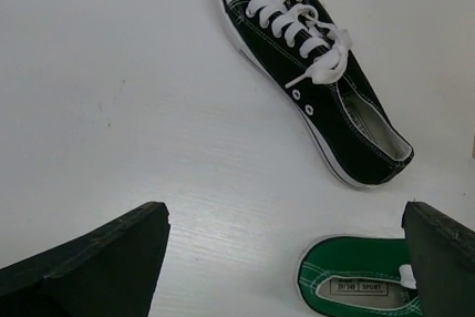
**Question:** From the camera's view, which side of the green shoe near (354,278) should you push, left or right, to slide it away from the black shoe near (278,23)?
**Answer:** left

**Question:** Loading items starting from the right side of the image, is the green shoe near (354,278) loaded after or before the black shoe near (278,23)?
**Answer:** before

